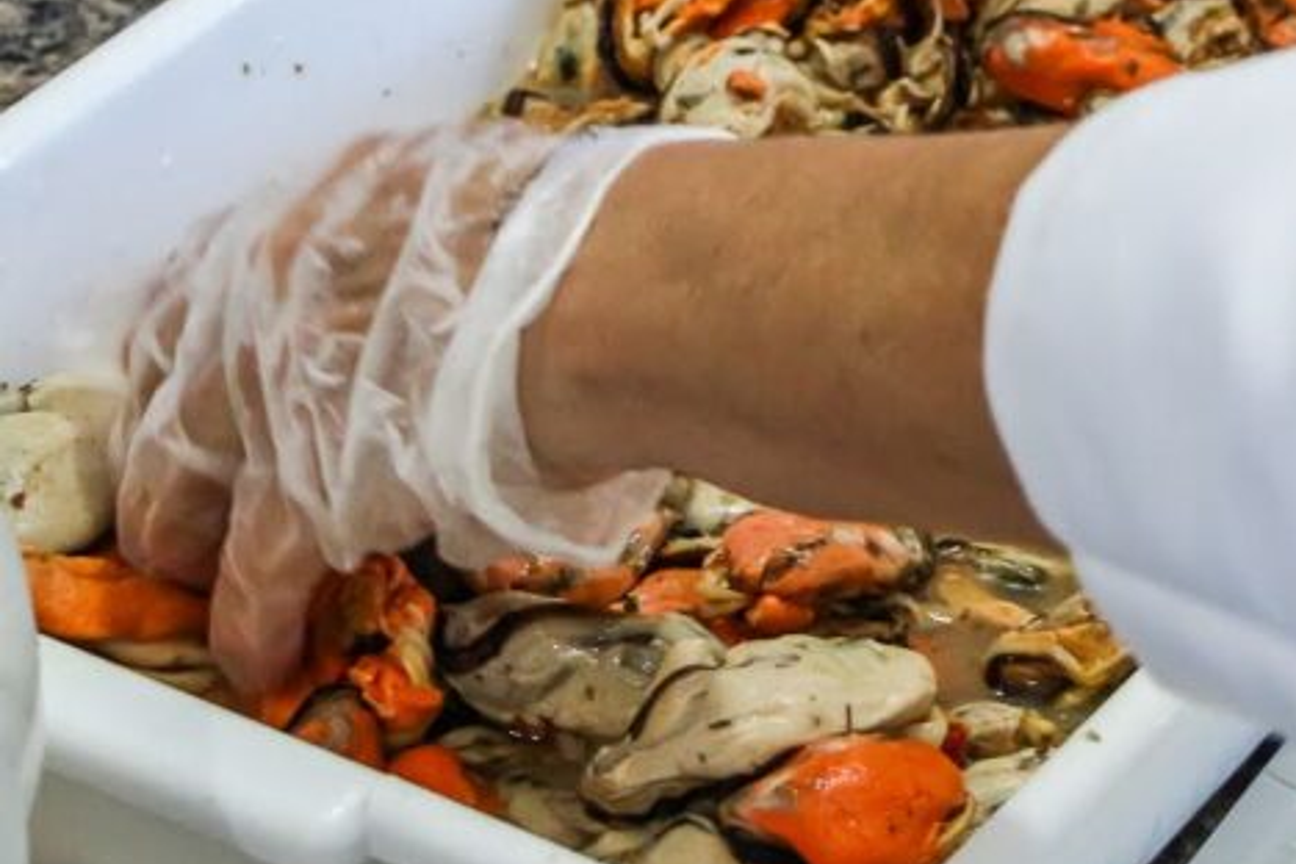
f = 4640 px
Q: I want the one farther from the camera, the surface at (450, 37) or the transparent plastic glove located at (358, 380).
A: the surface at (450, 37)
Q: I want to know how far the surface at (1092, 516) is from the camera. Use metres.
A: about 0.797 metres
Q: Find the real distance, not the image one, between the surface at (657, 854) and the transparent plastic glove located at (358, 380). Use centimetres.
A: about 12.2 centimetres
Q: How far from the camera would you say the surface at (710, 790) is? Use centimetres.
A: about 102.2 centimetres
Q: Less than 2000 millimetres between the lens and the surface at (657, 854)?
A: yes
